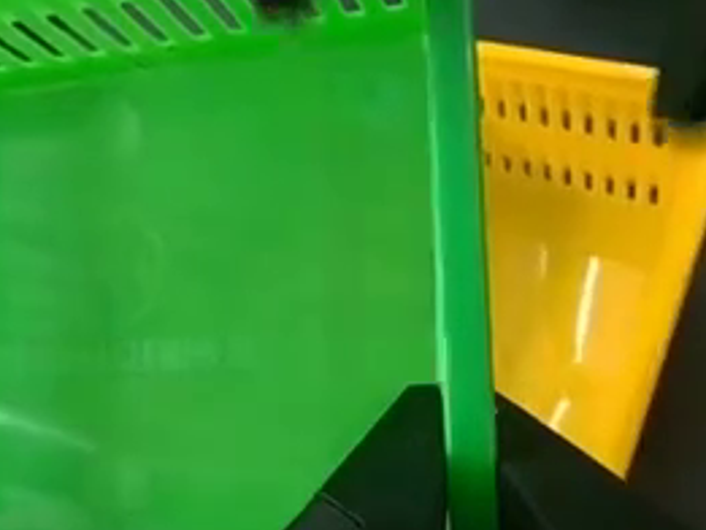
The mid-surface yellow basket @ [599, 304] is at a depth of 30 centimeters.
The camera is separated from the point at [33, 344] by 20 centimeters.
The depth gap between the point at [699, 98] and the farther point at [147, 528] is 8 centimeters.
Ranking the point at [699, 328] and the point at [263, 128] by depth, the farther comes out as the point at [699, 328].
